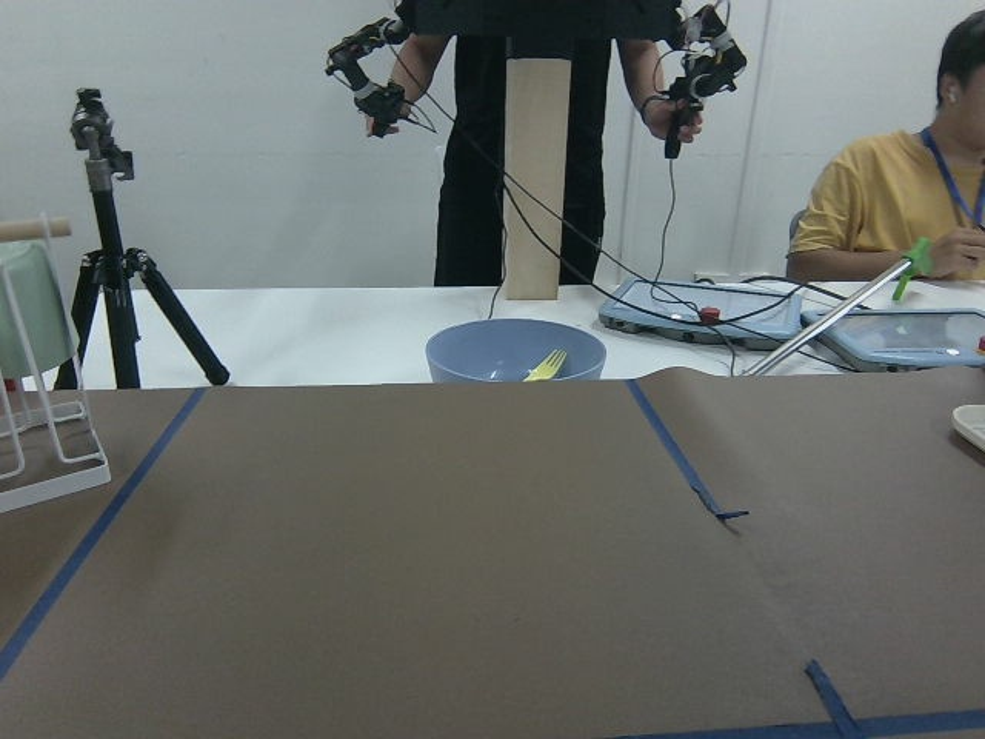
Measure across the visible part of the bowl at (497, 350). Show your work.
Actual span ≈ 19.6 cm
Edges: (425, 350), (605, 350)
Apparent span = 605 − 425 = 180 px
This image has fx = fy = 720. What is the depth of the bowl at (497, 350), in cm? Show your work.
Distance = focal length × actual span ÷ apparent span = 720 × 19.6 ÷ 180 = 78.4 cm
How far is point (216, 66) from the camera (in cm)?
217.3
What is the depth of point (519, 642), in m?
0.368
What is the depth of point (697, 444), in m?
0.566
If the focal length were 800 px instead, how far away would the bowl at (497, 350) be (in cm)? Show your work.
Distance = focal length × actual span ÷ apparent span = 800 × 19.6 ÷ 180 = 87.1 cm
